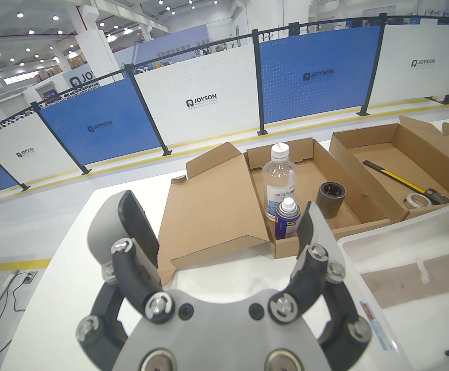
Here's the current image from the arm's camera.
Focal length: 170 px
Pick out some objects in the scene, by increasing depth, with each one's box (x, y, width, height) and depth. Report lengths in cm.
1. blue spray can: [275, 197, 25, 42], 29.4 cm
2. clear plastic bottle: [262, 143, 34, 78], 30.8 cm
3. dark metal cylinder: [316, 182, 30, 37], 33.3 cm
4. open cardboard box: [158, 143, 111, 142], 41.3 cm
5. open cardboard box: [245, 138, 145, 120], 50.4 cm

